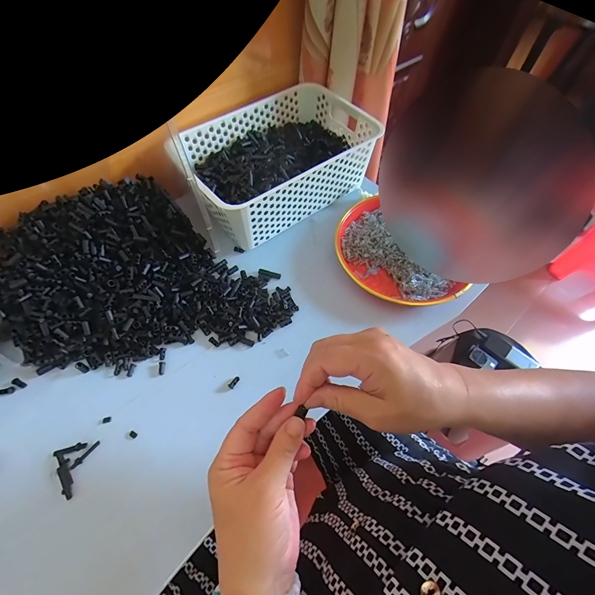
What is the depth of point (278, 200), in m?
0.468
